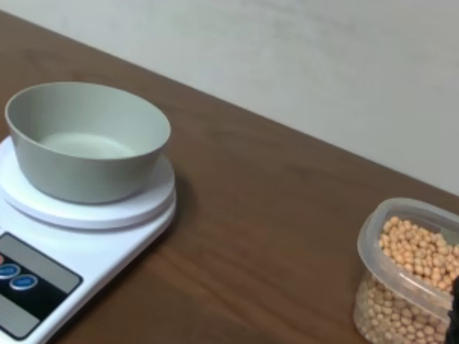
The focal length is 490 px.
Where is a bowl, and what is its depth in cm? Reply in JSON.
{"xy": [88, 132], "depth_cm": 41.5}
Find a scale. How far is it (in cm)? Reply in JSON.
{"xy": [21, 250], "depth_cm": 32.1}
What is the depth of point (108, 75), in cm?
66.1
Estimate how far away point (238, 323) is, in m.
0.33
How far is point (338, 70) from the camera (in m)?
0.60
